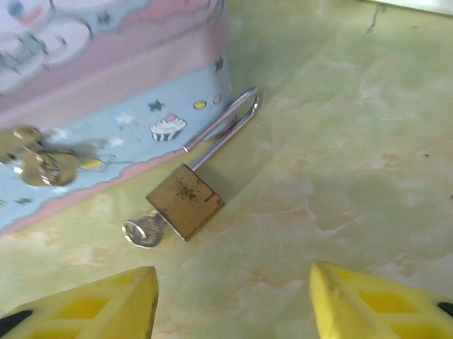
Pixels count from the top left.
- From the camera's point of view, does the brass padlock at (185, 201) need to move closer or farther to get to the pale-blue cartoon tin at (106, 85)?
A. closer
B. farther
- A
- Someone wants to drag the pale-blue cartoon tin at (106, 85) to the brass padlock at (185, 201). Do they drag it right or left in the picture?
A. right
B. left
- A
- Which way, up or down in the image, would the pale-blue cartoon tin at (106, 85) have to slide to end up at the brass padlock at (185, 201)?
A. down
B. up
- A
